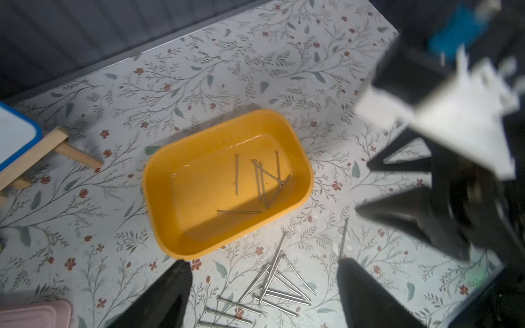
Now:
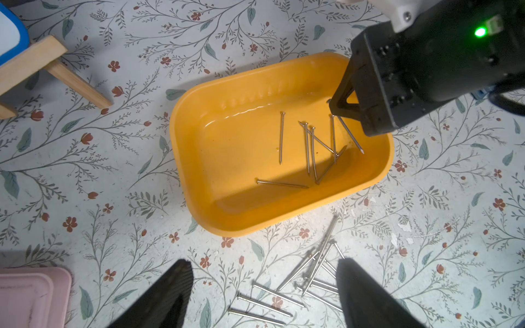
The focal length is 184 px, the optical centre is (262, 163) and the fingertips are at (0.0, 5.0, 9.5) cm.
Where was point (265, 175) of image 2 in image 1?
[225, 206]
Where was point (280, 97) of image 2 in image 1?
[234, 143]
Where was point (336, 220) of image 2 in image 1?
[285, 236]
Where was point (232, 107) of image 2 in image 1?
[195, 156]
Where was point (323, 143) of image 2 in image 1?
[271, 175]
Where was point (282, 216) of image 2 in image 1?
[236, 236]
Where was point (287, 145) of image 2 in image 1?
[242, 180]
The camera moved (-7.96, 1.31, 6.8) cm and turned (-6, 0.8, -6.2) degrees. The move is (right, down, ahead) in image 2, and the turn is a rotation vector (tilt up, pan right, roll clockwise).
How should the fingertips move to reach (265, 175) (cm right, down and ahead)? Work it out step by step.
In image 1: (225, 206)
Lens distortion: small
Without the rotation = (225, 206) rotated by (6, -0.8, 6.2) degrees = (220, 182)
Parallax in x = 220 - 265 = -45 px
Pixels from centre = 220 - 262 = -42 px
Depth = (focal length * move right - pixels from centre * move ahead) / parallax = (184 * (-7.96) - (-42) * 6.8) / (-45) = (-1464.64 - (-285.6)) / (-45) = -1179.04 / (-45) = 26.2 cm
Right of the camera ≈ 0.5 cm
Down from the camera ≈ 1.5 cm
From the fingertips = (right, down, depth) - fingertips = (0.5, 1.5, 26.2) - (0.0, 5.0, 9.5) = (0.5, -3.5, 16.7) cm
Between the fingers? no
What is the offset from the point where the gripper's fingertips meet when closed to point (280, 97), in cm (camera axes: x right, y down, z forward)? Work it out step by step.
In image 1: (234, 143)
Lens distortion: small
Without the rotation = (234, 143) rotated by (6, -0.8, 6.2) degrees = (234, 120)
Parallax in x = 234 - 280 = -46 px
Pixels from centre = 234 - 262 = -28 px
Depth = (focal length * move right - pixels from centre * move ahead) / parallax = (184 * (-7.96) - (-28) * 6.8) / (-46) = (-1464.64 - (-190.4)) / (-46) = -1274.24 / (-46) = 27.7 cm
Right of the camera ≈ 2.8 cm
Down from the camera ≈ -9.3 cm
From the fingertips = (right, down, depth) - fingertips = (2.8, -9.3, 27.7) - (0.0, 5.0, 9.5) = (2.8, -14.3, 18.2) cm
Between the fingers? no
